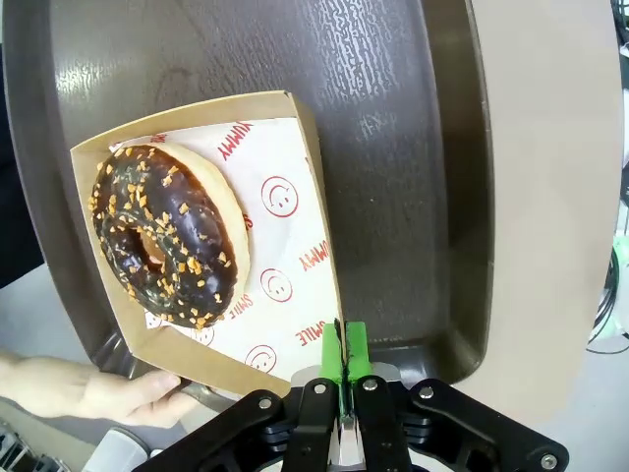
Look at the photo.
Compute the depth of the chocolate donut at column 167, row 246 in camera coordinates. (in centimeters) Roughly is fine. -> 13 cm
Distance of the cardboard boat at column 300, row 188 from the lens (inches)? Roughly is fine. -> 6 in
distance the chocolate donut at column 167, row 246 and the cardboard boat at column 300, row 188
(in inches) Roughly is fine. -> 2 in
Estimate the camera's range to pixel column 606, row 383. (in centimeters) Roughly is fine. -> 83 cm
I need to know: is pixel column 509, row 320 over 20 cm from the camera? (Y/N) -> Y
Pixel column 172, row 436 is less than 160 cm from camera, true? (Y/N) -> N
